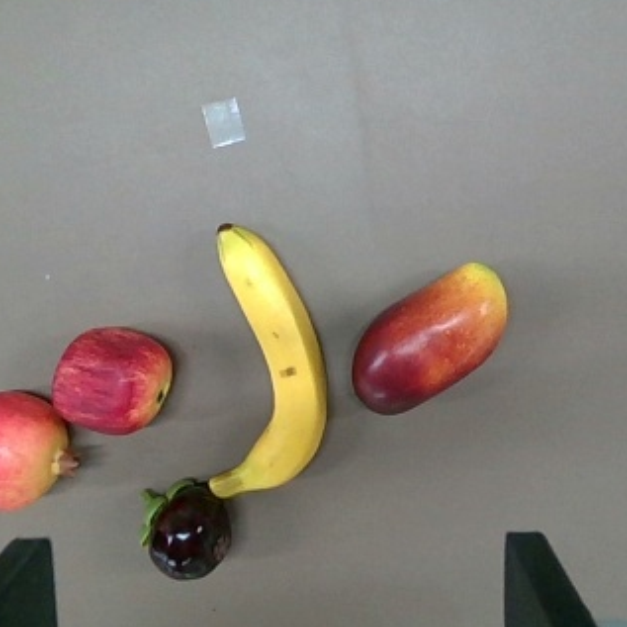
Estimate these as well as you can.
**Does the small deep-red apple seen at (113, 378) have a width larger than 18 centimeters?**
nope

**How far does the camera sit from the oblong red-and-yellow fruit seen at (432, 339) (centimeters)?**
49.0 centimeters

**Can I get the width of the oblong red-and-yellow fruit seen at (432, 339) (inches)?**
2.5 inches

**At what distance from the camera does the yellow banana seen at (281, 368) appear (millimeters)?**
512 millimeters

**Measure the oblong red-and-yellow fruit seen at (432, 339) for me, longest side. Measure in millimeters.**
117 millimeters

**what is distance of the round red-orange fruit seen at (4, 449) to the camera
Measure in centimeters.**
49.2 centimeters

